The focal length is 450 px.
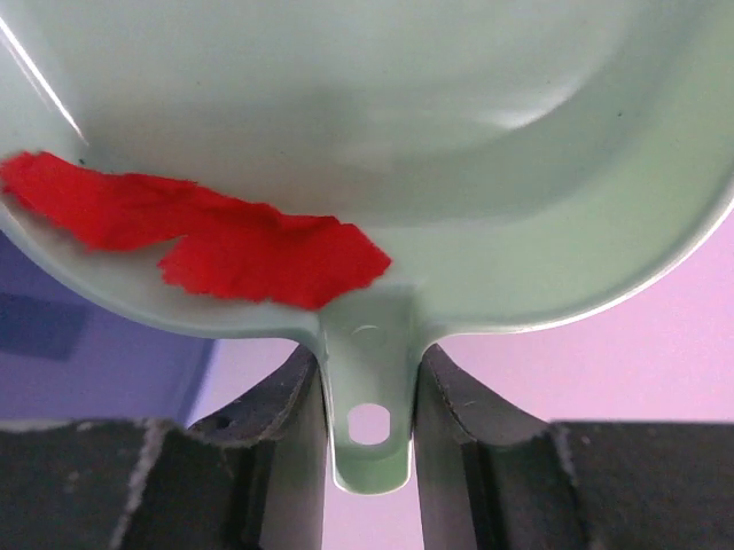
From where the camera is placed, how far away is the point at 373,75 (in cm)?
9.8

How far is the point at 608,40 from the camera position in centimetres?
9.1

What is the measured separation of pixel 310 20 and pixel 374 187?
0.138ft

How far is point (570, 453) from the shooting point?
0.111ft

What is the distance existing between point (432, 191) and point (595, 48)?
0.047 meters

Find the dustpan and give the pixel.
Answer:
(459, 172)

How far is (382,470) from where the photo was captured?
12.4 centimetres

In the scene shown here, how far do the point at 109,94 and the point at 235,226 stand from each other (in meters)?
0.041

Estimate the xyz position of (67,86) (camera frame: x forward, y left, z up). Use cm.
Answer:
(10.2, 6.9, 4.2)

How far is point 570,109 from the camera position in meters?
0.102

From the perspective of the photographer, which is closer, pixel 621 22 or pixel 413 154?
pixel 621 22

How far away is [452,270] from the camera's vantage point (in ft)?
0.402

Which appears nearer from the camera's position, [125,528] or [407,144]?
[125,528]

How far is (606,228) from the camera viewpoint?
116 millimetres

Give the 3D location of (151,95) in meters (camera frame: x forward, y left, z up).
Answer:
(0.104, 0.050, 0.041)

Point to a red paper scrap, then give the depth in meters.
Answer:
(218,243), 0.114 meters

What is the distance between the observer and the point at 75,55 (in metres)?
0.098

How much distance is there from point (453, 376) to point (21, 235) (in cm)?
9.1

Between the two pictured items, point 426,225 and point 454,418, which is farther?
point 426,225
